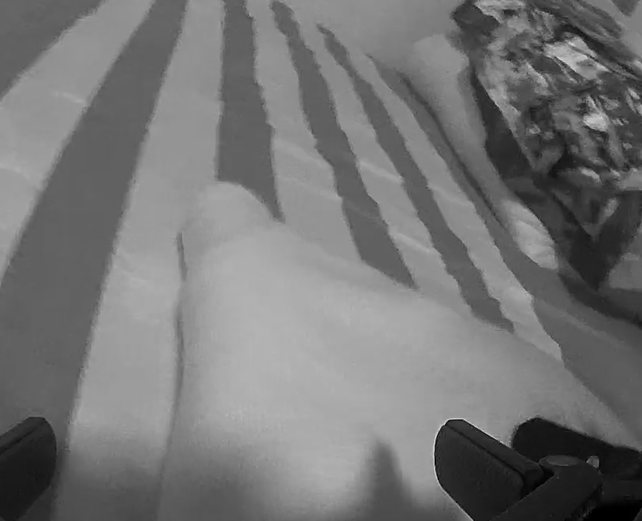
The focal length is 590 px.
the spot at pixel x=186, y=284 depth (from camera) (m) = 0.281
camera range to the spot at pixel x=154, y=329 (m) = 0.251
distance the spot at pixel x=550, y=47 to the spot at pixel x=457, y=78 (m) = 0.160
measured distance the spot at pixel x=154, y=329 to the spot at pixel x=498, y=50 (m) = 0.744
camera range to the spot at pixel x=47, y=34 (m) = 0.458
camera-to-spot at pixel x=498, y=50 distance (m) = 0.815
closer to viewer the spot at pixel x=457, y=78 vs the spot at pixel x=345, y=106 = spot at pixel x=345, y=106
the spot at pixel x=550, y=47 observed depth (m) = 0.782
